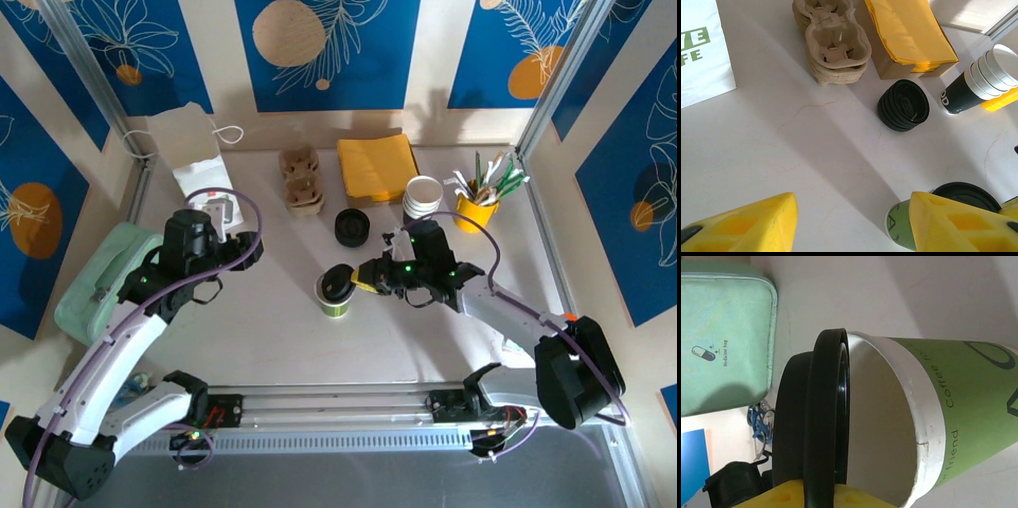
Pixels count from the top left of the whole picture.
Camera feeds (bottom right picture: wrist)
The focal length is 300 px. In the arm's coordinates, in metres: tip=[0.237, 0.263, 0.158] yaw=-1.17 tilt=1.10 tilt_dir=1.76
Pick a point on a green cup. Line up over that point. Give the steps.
Green cup: at (969, 414)
Spot straight below the gripper: (951, 456)
Error right in the image ~ 0.001 m
Error up in the image ~ 0.017 m
Image right, in the arm's axes = (cos(yaw), sin(yaw)) = (cos(-1.17), sin(-1.17)) = (0.390, -0.921)
Image up, in the arm's axes = (-sin(yaw), cos(yaw)) = (0.921, 0.390)
Move = error right * image right + error up * image up = 0.001 * (0.390, -0.921) + 0.017 * (0.921, 0.390) = (0.016, 0.006) m
New position = tip + move = (0.237, 0.263) + (0.016, 0.006) = (0.253, 0.269) m
Length of the move = sqrt(0.016**2 + 0.006**2) = 0.017 m
Lined up already (within 0.02 m)? 0.017 < 0.02, so yes
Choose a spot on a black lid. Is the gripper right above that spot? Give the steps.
Black lid: at (825, 429)
Spot straight below the gripper: (951, 456)
Error right in the image ~ 0.006 m, after correcting for the viewing angle (in raw pixels, the point is left of the landing spot)
Error up in the image ~ 0.026 m
Image right, in the arm's axes = (cos(yaw), sin(yaw)) = (cos(-1.17), sin(-1.17)) = (0.390, -0.921)
Image up, in the arm's axes = (-sin(yaw), cos(yaw)) = (0.921, 0.390)
Move = error right * image right + error up * image up = 0.006 * (0.390, -0.921) + 0.026 * (0.921, 0.390) = (0.026, 0.005) m
New position = tip + move = (0.237, 0.263) + (0.026, 0.005) = (0.263, 0.268) m
Length of the move = sqrt(0.026**2 + 0.005**2) = 0.026 m
Lined up (within 0.02 m)? 0.026 >= 0.02, so no
